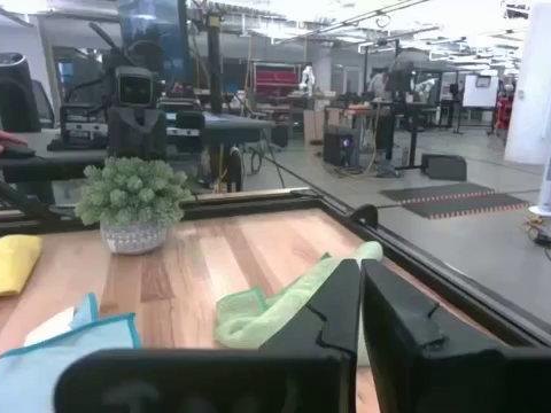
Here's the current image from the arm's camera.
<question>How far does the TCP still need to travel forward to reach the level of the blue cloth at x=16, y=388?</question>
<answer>5.5 inches</answer>
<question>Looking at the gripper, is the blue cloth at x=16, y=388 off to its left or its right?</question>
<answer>left</answer>
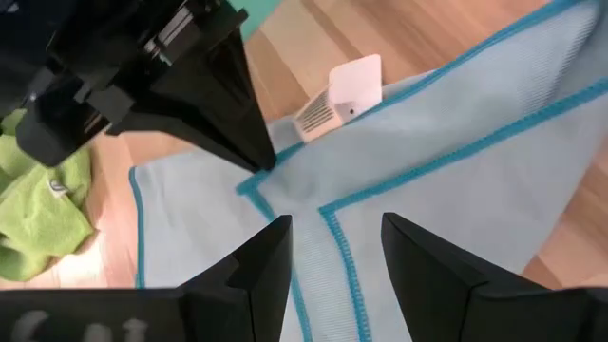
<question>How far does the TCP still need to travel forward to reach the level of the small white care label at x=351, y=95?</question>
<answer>4.1 inches</answer>
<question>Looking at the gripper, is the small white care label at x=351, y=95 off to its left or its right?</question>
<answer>right</answer>
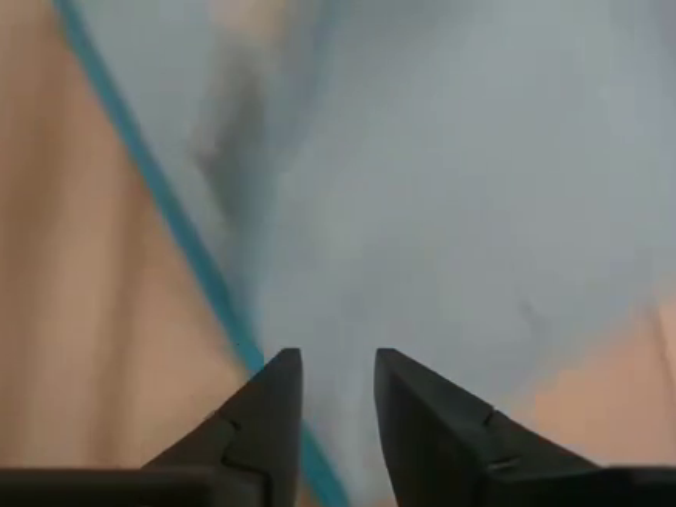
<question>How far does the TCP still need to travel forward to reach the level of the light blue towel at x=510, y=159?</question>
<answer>3.2 inches</answer>
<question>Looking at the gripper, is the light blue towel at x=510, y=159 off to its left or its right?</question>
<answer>right</answer>
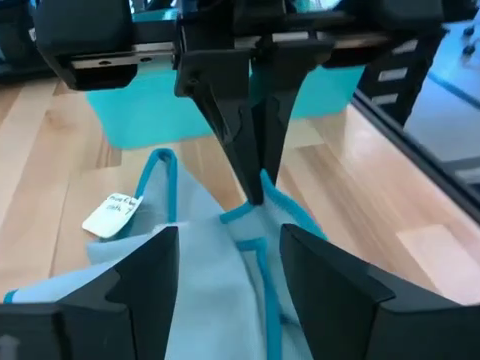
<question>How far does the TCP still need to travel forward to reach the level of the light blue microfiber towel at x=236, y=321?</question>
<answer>1.0 inches</answer>
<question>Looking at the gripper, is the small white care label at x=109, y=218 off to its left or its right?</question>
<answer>left</answer>
